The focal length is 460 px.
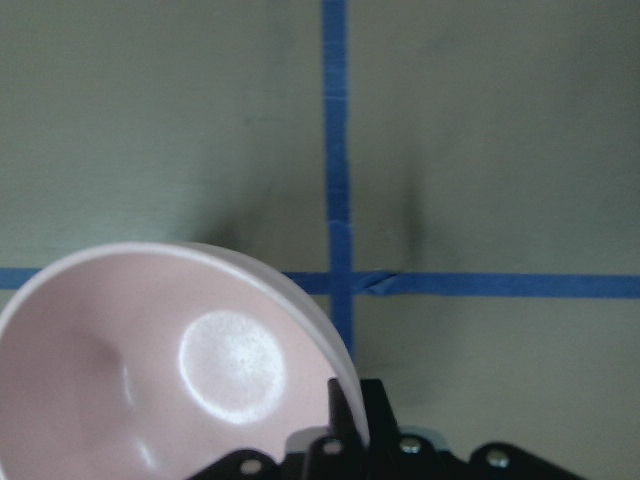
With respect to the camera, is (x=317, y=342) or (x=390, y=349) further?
(x=390, y=349)

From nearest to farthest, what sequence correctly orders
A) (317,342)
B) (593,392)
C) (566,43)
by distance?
(317,342)
(566,43)
(593,392)

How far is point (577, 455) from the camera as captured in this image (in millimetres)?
201

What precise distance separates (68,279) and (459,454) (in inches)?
6.92

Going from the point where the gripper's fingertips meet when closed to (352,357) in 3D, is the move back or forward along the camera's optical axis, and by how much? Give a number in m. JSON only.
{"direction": "forward", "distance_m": 0.041}

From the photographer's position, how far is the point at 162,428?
195 millimetres

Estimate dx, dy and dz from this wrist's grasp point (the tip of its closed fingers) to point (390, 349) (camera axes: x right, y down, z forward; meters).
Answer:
(0.017, -0.011, 0.039)

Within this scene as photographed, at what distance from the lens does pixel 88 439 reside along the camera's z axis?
17.8 centimetres

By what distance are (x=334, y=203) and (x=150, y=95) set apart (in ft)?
0.286

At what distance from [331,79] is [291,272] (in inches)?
3.16

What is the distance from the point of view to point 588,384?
7.72 inches

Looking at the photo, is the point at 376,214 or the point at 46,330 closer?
the point at 46,330

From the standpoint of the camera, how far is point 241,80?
0.610 feet

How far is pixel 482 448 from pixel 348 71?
14.0cm

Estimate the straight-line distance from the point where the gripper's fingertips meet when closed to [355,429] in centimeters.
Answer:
3.7

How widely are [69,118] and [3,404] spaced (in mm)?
113

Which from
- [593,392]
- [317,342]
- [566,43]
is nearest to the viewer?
[317,342]

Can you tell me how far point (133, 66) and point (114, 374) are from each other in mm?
126

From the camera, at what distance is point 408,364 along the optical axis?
0.657 feet

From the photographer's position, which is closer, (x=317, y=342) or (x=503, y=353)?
(x=317, y=342)

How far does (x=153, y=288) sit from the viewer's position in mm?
183

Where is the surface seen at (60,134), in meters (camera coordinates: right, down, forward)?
(-0.109, -0.045, 0.194)

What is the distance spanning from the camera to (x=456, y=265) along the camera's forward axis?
192 mm

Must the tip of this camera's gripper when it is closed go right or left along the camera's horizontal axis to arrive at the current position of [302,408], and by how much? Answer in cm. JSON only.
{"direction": "left", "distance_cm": 2.0}

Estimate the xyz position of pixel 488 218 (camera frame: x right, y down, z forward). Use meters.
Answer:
(0.068, -0.009, 0.188)

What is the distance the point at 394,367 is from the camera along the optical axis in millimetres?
201

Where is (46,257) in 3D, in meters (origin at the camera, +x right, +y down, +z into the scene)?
(-0.121, 0.007, 0.203)
